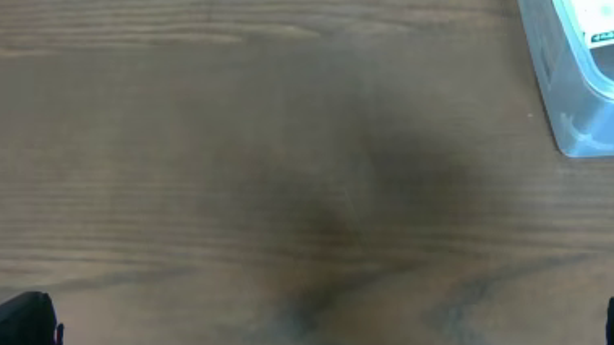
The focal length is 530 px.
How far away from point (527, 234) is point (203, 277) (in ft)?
0.669

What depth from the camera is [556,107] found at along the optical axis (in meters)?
0.324

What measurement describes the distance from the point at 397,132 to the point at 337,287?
11.4 centimetres

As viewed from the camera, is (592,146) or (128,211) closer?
(592,146)

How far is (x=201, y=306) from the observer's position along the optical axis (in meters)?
0.334

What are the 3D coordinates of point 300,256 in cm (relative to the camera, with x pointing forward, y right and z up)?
(33.7, -0.3, -5.2)

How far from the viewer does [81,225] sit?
369mm

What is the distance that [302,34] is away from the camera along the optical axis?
0.412m

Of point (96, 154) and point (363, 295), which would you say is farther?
point (96, 154)

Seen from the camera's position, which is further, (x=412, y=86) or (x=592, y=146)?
(x=412, y=86)

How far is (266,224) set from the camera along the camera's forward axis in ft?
1.149

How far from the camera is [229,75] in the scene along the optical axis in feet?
1.328

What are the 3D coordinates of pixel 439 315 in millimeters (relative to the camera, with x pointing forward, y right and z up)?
(310, 78, -83)

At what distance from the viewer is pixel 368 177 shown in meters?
0.353

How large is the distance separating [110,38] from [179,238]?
0.191 meters

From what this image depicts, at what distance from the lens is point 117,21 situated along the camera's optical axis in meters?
0.445

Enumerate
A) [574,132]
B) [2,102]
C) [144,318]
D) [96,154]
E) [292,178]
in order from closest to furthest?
[574,132] < [144,318] < [292,178] < [96,154] < [2,102]

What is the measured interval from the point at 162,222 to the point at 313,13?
0.199 metres

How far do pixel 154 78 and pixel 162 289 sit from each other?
16.4 centimetres

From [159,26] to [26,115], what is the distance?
122mm

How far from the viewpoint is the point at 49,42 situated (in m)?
0.445

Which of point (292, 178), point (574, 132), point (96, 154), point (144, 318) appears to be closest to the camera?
point (574, 132)

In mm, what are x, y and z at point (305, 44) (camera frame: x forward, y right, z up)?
(407, -1, 100)
